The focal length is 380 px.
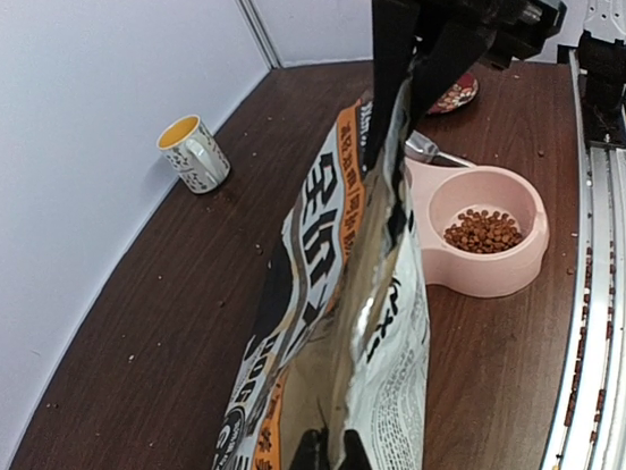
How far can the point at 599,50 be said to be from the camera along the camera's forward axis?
14.58 inches

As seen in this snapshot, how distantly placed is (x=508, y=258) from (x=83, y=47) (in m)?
0.731

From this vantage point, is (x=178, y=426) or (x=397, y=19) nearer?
(x=397, y=19)

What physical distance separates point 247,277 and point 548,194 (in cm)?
41.5

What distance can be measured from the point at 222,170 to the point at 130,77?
273mm

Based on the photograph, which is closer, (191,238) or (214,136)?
(191,238)

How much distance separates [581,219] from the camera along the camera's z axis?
384 mm

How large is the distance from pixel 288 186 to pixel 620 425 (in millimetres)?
542

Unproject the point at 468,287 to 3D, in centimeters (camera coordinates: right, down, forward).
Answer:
(16.4, 5.5, 37.6)

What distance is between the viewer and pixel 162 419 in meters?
0.419

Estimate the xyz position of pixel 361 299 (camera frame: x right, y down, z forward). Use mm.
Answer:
(13, 18, 104)

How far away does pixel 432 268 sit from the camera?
1.291ft

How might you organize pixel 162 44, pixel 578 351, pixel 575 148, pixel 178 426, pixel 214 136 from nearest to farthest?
pixel 578 351
pixel 178 426
pixel 575 148
pixel 162 44
pixel 214 136

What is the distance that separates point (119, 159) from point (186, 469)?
55.0cm

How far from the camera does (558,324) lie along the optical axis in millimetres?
327

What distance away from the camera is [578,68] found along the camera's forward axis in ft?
1.809

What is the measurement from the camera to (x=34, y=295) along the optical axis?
0.534 metres

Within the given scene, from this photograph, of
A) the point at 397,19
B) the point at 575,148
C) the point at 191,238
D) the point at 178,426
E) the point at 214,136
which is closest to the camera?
the point at 397,19

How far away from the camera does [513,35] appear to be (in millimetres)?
146

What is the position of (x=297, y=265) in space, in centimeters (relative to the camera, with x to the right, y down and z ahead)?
(-1.0, 1.9, 24.6)

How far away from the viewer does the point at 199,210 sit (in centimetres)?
64.9

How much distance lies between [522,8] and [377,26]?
0.060 m

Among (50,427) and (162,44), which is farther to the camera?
(162,44)
